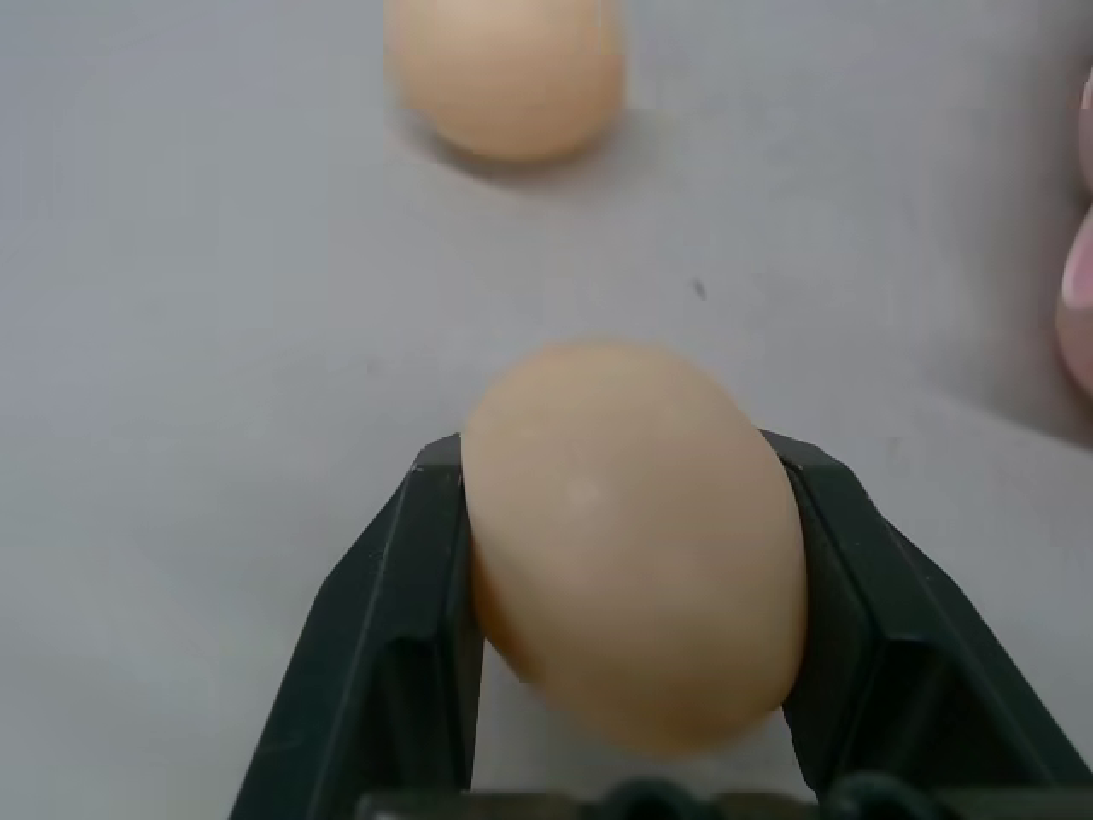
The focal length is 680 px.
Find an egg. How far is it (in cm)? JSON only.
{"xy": [632, 508], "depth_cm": 6.5}
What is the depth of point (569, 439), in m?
0.068
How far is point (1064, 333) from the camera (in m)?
0.115
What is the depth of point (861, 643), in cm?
6.0
